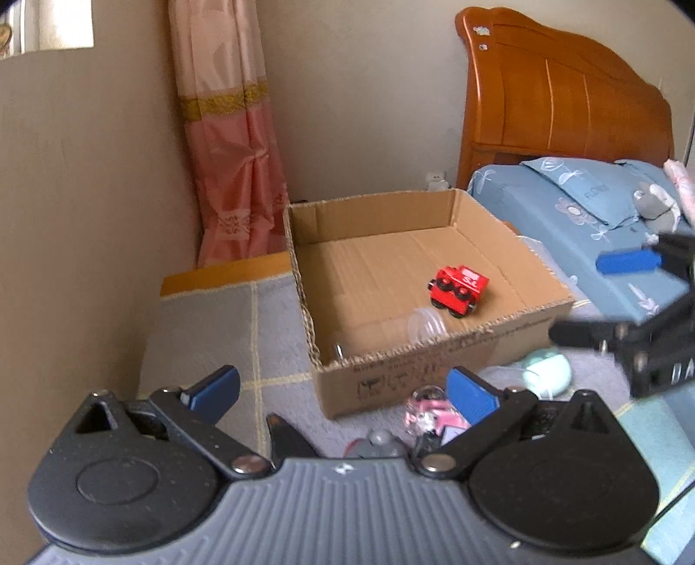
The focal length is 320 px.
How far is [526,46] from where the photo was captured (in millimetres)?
798

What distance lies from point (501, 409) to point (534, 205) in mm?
925

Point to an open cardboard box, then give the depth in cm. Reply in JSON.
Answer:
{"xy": [434, 373], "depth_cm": 25.2}

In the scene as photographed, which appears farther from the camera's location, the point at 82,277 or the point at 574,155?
the point at 574,155

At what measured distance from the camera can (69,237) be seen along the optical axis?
253 millimetres

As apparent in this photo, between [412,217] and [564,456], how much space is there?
42.0 cm

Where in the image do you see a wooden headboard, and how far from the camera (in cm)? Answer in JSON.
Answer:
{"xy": [564, 87], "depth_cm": 88.2}

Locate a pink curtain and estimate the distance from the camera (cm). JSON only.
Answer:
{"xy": [230, 152], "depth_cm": 71.4}

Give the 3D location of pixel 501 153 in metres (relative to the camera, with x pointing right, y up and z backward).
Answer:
(0.572, 0.504, -1.002)

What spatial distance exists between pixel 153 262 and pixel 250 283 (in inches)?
9.41

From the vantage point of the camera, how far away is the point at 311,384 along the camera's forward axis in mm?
290

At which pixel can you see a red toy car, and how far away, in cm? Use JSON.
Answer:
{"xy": [458, 288], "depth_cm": 31.5}

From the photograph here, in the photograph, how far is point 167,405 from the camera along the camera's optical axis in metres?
0.082

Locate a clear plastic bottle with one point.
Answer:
[416,327]

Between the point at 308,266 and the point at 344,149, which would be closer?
the point at 308,266

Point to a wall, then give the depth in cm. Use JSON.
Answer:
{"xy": [87, 217], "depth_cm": 29.2}

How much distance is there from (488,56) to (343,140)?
24.34 inches

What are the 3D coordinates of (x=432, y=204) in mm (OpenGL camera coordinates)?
(127, 124, -440)

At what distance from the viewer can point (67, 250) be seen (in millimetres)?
249

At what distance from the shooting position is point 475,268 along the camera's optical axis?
38.7 centimetres

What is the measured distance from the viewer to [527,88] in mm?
872

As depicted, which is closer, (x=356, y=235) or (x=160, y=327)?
(x=160, y=327)

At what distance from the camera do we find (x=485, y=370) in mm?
282
